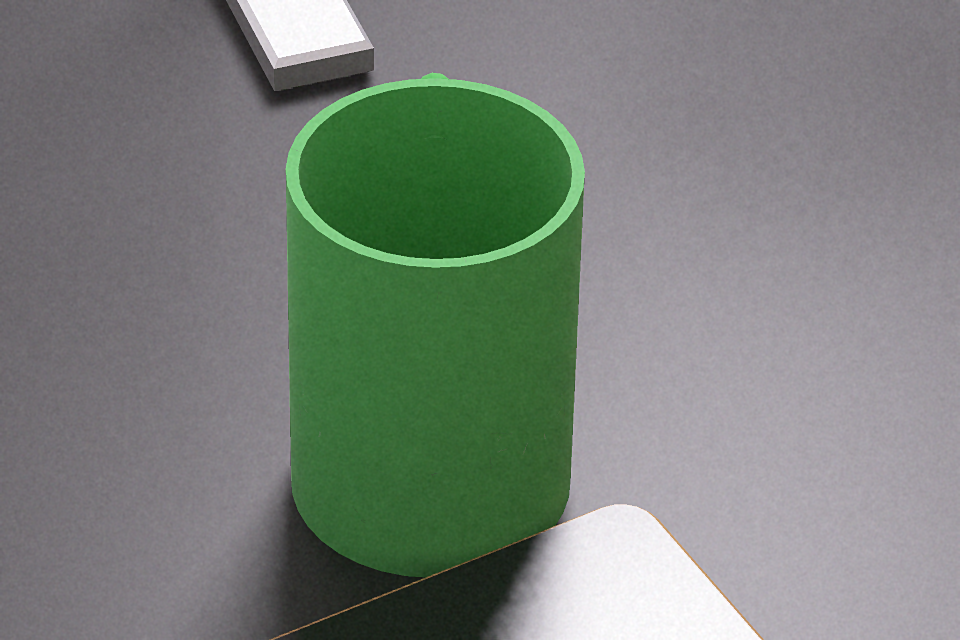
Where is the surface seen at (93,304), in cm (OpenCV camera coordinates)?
(-10.4, -0.4, 108.1)

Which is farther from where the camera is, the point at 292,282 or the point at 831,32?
the point at 831,32

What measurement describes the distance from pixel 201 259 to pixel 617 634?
18.4 cm

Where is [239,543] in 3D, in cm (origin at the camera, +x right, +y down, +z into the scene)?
(-6.0, 5.6, 101.3)

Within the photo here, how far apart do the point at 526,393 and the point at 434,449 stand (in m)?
0.026

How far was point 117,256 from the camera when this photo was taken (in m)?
1.096

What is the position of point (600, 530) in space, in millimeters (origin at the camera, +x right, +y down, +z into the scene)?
(30, 53, 1008)

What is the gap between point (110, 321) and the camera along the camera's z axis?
107.6 cm

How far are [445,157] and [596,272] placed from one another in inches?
4.04

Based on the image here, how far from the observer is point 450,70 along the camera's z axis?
116.1cm

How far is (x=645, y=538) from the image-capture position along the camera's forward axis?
100.6 cm

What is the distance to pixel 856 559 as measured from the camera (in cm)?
101.3

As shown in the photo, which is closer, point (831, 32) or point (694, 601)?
point (694, 601)

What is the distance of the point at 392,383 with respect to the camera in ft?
3.164

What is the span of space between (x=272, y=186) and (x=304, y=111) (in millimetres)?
35

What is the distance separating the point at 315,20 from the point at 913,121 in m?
0.173

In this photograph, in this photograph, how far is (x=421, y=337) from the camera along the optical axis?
0.953 m

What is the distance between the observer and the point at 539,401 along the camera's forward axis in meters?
0.982

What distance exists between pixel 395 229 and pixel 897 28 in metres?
0.225

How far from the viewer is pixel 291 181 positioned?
0.961 metres
